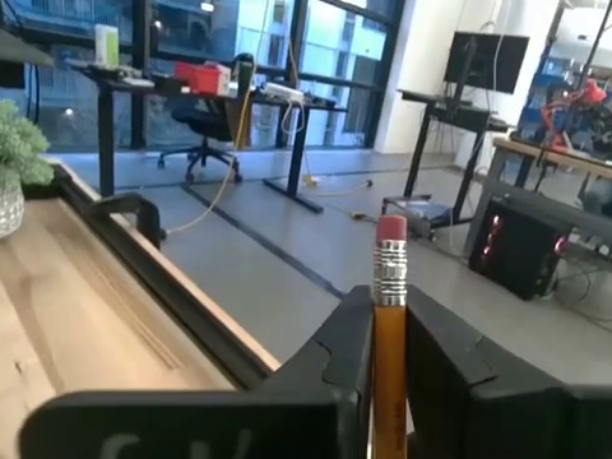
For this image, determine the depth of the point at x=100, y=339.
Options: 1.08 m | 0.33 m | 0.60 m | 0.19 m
0.33 m
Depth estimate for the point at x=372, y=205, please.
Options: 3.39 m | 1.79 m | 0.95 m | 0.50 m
3.39 m
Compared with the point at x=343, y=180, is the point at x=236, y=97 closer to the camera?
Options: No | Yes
Yes
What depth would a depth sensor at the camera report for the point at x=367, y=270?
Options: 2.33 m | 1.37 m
2.33 m
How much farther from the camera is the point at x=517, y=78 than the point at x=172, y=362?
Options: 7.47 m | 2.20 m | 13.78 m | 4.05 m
2.20 m
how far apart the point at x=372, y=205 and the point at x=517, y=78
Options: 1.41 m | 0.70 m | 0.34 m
1.41 m
